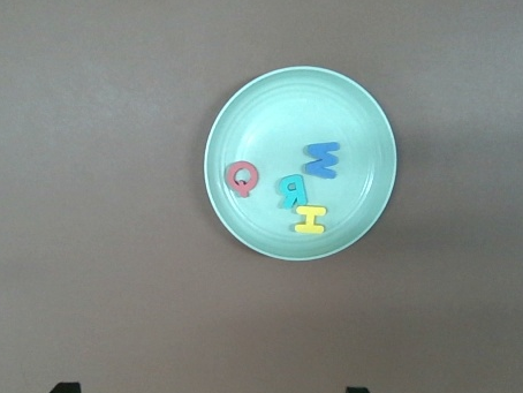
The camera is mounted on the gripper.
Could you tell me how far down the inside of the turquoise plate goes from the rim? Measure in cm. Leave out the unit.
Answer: 2.2
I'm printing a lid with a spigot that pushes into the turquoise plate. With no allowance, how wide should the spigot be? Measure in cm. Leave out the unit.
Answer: 18.9
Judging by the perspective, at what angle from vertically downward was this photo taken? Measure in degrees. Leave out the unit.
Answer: 8
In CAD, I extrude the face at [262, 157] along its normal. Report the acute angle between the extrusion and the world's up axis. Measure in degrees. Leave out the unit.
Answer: 1
